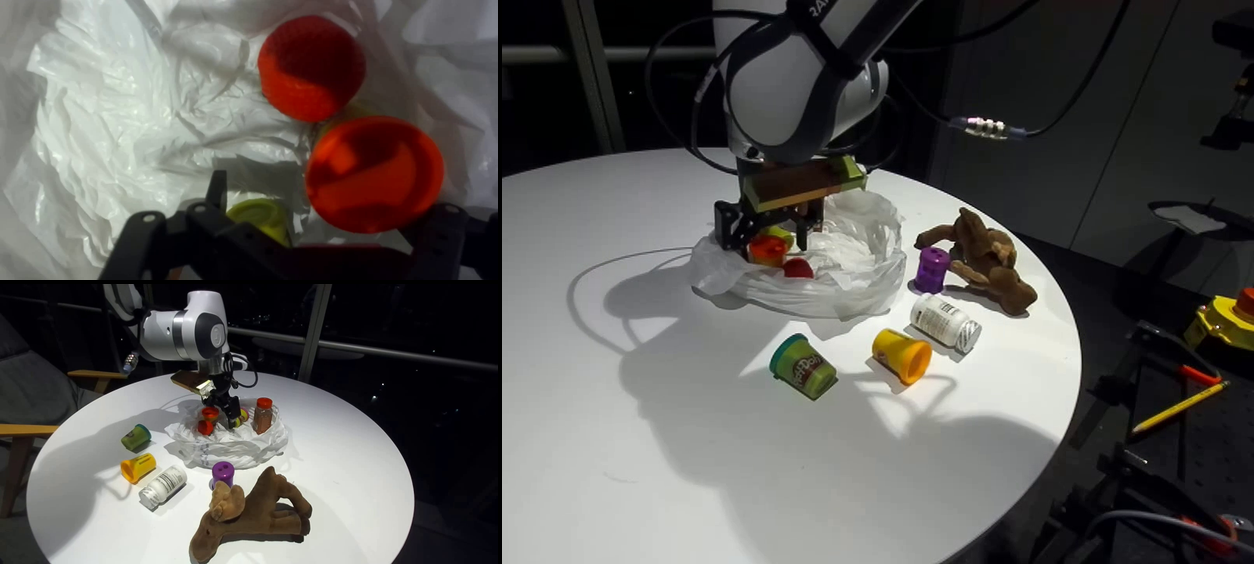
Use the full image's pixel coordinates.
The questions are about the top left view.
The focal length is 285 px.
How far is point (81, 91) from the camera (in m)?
0.156
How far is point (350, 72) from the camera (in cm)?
11.1
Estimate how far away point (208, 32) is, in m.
0.137
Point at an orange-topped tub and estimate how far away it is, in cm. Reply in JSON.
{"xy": [373, 174], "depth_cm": 11.4}
